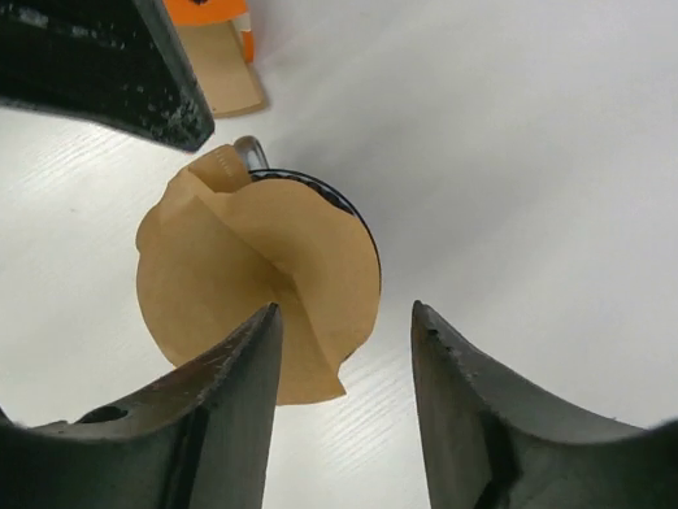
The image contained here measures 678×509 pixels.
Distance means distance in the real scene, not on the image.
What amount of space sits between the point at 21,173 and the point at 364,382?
0.296 m

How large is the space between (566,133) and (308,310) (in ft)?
1.014

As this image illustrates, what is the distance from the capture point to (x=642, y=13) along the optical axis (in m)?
0.384

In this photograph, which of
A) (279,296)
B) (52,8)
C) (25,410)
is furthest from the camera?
(25,410)

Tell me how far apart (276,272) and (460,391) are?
2.91 inches

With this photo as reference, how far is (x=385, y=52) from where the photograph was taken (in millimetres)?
383

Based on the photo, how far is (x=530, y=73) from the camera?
383mm

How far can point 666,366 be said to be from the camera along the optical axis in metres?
0.379

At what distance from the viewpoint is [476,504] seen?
0.094 meters

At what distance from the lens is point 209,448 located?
0.307 ft

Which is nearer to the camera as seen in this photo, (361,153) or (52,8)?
(52,8)

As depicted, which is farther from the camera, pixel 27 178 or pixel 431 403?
pixel 27 178

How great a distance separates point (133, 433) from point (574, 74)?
0.409 m

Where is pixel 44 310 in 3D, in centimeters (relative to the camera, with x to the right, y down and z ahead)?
(-21.6, 4.2, 38.0)

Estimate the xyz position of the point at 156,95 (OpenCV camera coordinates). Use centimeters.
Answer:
(-4.2, -3.7, 11.9)

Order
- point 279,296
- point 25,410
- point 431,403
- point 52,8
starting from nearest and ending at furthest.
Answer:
point 52,8, point 431,403, point 279,296, point 25,410

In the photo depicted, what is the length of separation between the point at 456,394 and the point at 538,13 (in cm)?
37.3

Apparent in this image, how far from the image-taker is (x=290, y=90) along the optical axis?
382 millimetres

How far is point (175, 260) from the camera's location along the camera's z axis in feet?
0.526

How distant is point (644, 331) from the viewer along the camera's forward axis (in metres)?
0.379

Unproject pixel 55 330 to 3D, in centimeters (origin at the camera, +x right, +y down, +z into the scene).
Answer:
(-20.9, 5.6, 38.0)

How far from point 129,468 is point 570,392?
1.264 ft

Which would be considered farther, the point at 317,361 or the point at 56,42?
the point at 317,361
